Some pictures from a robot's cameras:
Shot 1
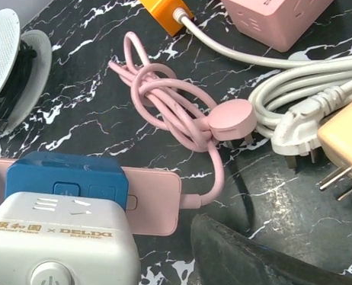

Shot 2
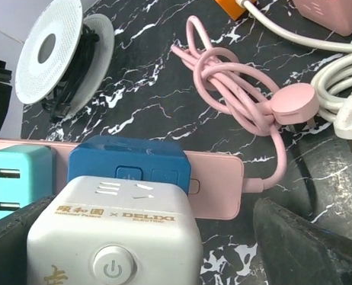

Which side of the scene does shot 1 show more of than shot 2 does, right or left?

right

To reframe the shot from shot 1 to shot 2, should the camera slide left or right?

left

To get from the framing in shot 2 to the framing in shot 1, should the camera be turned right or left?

right

